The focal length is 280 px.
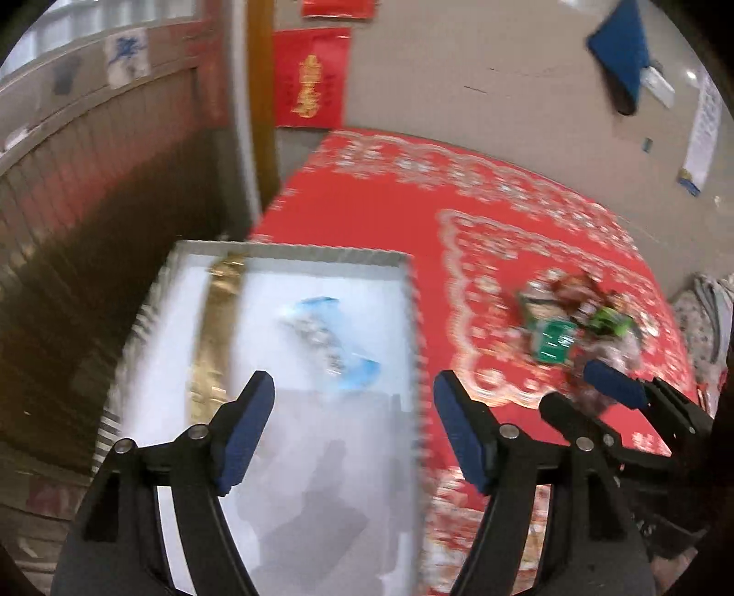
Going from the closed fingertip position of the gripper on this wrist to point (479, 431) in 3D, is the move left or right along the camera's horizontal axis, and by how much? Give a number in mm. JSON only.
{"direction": "right", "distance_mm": 38}

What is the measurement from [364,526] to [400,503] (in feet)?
0.10

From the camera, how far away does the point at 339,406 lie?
0.652 ft

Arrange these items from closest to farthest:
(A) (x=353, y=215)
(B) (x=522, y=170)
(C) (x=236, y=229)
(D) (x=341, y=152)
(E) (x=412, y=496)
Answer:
(E) (x=412, y=496), (A) (x=353, y=215), (D) (x=341, y=152), (B) (x=522, y=170), (C) (x=236, y=229)

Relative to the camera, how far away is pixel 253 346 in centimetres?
22.1

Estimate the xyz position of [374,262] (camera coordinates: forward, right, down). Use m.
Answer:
(0.257, 0.019, -0.035)

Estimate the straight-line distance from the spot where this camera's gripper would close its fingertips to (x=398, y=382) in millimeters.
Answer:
96

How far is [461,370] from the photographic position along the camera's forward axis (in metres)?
0.23

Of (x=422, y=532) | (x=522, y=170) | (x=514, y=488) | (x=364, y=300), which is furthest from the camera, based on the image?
(x=522, y=170)

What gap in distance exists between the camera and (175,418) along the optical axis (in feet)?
0.57

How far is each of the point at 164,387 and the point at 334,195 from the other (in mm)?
311

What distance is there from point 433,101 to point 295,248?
0.53 metres

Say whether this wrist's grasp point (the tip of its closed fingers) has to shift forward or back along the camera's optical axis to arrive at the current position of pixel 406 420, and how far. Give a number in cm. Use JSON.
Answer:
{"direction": "forward", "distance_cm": 6.5}

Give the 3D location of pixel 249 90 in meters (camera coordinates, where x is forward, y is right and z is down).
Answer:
(0.452, -0.223, -0.452)

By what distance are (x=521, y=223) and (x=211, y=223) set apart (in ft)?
1.98

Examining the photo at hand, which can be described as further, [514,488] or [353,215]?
[353,215]

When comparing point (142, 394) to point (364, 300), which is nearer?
point (142, 394)

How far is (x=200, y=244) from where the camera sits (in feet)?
0.79

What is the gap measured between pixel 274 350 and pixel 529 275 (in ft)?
1.02

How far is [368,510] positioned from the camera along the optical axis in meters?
0.15

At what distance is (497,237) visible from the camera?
1.152 feet

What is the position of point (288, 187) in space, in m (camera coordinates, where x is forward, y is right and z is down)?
(0.377, -0.093, -0.163)

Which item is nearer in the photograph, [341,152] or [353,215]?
[353,215]

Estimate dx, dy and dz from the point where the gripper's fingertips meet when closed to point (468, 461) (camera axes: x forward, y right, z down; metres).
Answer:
(-0.058, 0.036, 0.015)

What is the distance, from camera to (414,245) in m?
0.32

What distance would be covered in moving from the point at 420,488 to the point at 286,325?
165 millimetres

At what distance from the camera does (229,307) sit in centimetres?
22.0
